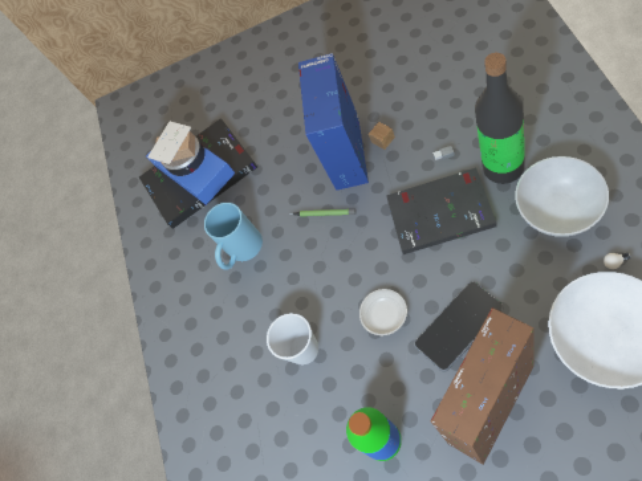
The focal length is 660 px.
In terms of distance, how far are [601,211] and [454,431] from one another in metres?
0.474

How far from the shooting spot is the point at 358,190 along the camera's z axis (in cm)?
126.0

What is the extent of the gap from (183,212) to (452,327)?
1.910ft

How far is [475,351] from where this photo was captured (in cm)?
86.6

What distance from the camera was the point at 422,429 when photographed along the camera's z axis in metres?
1.046

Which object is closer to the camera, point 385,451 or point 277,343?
point 385,451

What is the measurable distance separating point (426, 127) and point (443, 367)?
47.5 cm

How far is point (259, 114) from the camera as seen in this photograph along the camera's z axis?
1407mm

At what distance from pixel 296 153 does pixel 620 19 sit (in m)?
1.318

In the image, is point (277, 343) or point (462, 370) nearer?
point (462, 370)

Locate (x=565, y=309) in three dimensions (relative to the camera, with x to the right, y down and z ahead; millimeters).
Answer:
(388, 109, 1034)

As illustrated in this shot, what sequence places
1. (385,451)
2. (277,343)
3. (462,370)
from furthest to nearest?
1. (277,343)
2. (385,451)
3. (462,370)

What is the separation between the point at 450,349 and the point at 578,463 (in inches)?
9.84

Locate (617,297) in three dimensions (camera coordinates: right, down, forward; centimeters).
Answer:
(46.9, 9.0, 102.7)

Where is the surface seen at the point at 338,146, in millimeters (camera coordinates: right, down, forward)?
(31, -164, 1141)

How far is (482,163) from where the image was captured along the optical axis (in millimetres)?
1180

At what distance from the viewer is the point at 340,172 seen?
1218 millimetres

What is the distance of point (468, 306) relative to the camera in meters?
1.097

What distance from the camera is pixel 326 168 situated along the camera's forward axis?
3.941 ft

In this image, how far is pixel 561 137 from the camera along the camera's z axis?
1.185 m

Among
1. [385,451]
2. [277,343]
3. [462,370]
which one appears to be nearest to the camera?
[462,370]

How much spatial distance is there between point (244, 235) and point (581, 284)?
1.910 ft
